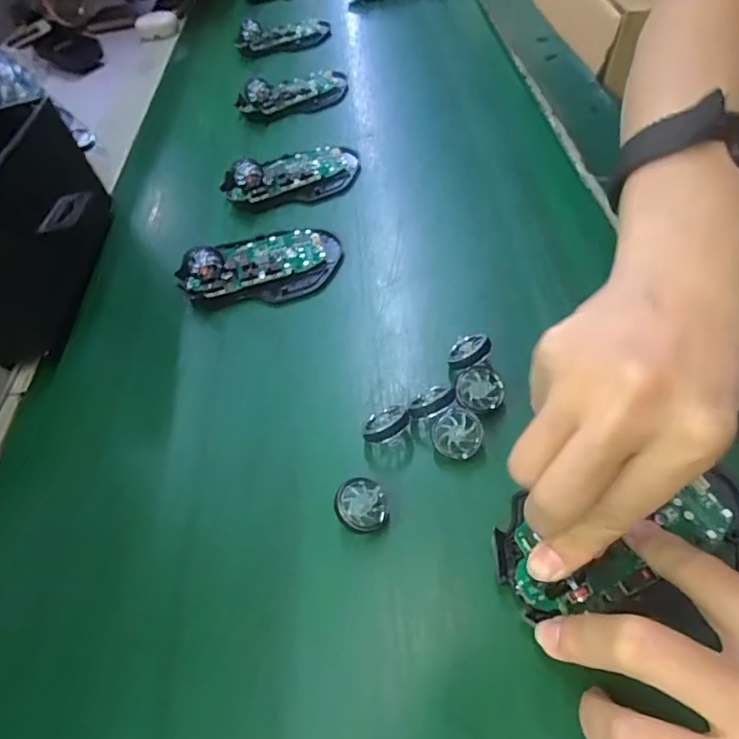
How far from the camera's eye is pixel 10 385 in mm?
329

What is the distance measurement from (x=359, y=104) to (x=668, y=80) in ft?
1.030

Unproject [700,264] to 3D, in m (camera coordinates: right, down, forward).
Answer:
(0.122, -0.039, 0.185)

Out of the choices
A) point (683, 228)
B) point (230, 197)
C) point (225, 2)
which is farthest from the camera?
point (225, 2)

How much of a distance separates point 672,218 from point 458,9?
0.638 metres

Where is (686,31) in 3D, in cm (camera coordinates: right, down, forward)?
(16.1, -17.1, 25.6)

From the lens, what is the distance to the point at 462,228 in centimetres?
43.8

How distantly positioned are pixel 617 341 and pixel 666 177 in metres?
0.101

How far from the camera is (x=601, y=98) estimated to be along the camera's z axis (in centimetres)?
46.0

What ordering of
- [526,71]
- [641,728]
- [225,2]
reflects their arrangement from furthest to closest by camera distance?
1. [225,2]
2. [526,71]
3. [641,728]

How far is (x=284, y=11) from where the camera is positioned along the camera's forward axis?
2.559ft

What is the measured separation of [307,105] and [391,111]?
3.54 inches

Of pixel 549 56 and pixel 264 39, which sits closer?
pixel 549 56

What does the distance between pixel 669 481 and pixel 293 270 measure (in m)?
0.271

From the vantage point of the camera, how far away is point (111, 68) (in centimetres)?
71.4

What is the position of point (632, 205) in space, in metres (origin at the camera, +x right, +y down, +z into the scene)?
(0.113, -0.071, 0.218)

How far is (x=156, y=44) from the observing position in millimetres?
730

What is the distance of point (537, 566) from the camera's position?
19.3 cm

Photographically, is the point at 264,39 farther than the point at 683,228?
Yes

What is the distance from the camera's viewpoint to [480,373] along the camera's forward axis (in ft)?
0.892

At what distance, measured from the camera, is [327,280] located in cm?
36.0

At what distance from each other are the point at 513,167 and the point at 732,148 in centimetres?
24.1

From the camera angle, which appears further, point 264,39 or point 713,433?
point 264,39
